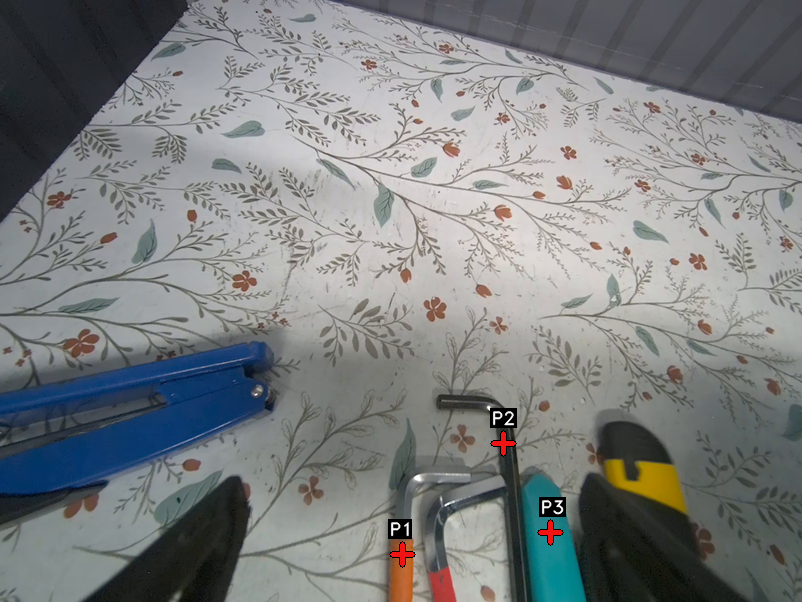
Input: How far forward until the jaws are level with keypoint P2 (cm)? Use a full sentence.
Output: The along-axis distance from the fingertips to keypoint P2 works out to 8.2 cm.
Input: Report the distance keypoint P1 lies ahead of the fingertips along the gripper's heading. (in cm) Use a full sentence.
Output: The fingertips would draw level with keypoint P1 after a forward move of 3.4 cm.
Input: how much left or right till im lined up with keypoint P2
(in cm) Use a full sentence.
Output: The arm's lateral step to align the jaws with keypoint P2 is 5.6 cm right.
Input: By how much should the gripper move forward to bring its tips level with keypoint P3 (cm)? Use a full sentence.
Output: The forward offset of keypoint P3 from the gripper's fingertips along the approach axis is 4.5 cm.
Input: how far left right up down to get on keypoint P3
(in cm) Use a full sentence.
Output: To aim the arm at keypoint P3, jog it 7.3 cm right and 9.3 cm down.
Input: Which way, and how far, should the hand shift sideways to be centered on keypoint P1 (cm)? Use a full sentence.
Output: For the fingers to line up with keypoint P1, the hand should shift 0.4 cm left.
